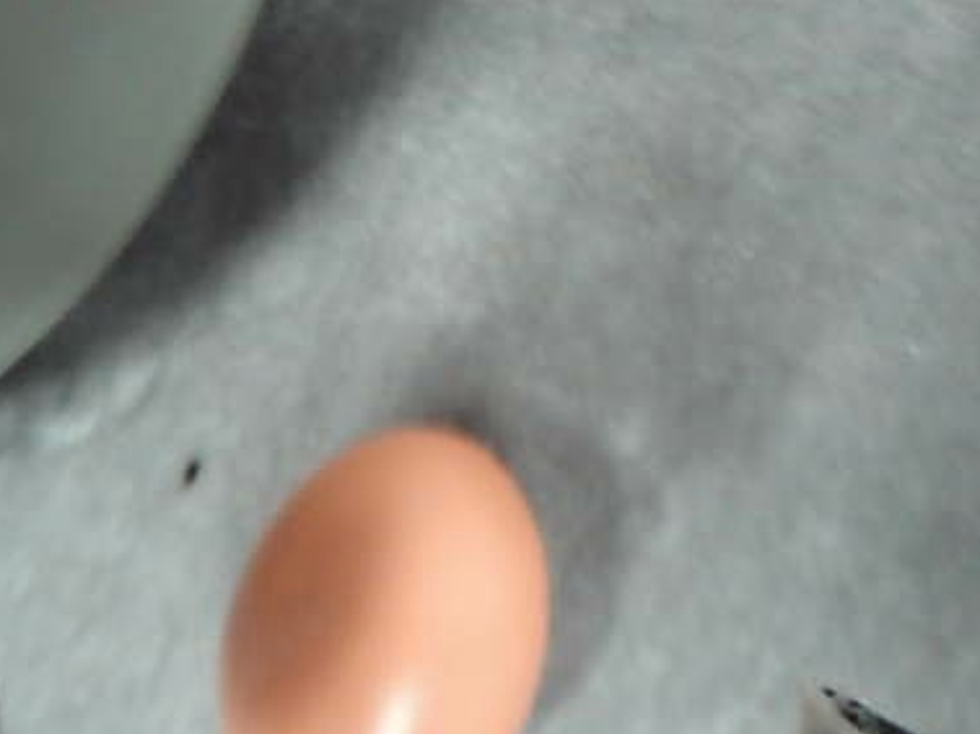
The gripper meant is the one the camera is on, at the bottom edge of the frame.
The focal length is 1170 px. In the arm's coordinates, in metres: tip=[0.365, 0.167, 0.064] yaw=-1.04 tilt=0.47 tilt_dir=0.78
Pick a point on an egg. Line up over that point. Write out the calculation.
Egg: at (390, 644)
Where the gripper would land: (433, 702)
Gap right in the picture ≈ -0.006 m
Gap up in the picture ≈ 0.007 m
Picture right, in the arm's axes = (cos(yaw), sin(yaw)) = (cos(-1.04), sin(-1.04)) = (0.506, -0.862)
Picture up, in the arm's axes = (-sin(yaw), cos(yaw)) = (0.862, 0.506)
Move = gap right × picture right + gap up × picture up = -0.006 × (0.506, -0.862) + 0.007 × (0.862, 0.506) = (0.003, 0.009) m
Goal = tip + move = (0.365, 0.167) + (0.003, 0.009) = (0.368, 0.176) m
Length of the move = √(0.003² + 0.009²) = 0.009 m
Lined up before the move (within 0.02 m)? 0.009 < 0.02, so yes
